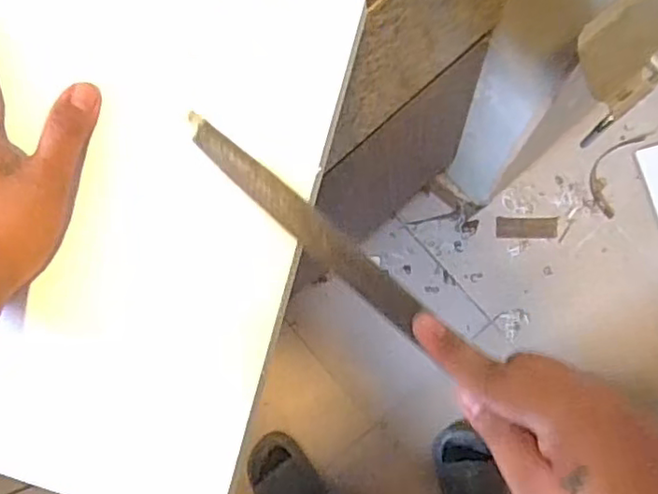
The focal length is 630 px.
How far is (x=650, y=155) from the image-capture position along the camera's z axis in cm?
122.2

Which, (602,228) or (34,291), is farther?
(602,228)

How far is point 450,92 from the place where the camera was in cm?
120.8

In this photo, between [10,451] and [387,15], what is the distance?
0.357 m

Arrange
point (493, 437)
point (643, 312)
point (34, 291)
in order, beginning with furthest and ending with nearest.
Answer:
point (643, 312) > point (34, 291) > point (493, 437)

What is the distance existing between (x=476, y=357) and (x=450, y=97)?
0.965 meters

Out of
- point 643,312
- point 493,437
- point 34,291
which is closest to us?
point 493,437

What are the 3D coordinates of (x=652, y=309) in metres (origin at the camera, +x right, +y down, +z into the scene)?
(0.621, 0.119, 1.211)

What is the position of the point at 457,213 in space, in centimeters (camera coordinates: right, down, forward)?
(25.3, -6.5, 124.2)

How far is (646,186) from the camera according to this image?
1.220 metres

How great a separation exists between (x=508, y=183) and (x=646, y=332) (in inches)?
15.16

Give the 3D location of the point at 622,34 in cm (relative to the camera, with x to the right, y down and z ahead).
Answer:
(23.2, -16.9, 50.0)

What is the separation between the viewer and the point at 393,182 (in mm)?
1225

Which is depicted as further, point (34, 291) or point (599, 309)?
point (599, 309)

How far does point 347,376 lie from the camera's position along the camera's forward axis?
1252 mm

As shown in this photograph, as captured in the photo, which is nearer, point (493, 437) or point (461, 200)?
point (493, 437)

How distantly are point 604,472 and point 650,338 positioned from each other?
1051 millimetres

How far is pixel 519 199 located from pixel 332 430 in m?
0.584

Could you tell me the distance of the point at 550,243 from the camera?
4.014 ft

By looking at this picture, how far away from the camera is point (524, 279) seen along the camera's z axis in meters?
1.221

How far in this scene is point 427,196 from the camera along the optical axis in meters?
1.238

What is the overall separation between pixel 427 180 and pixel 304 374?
0.457 metres

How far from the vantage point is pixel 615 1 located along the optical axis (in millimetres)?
476
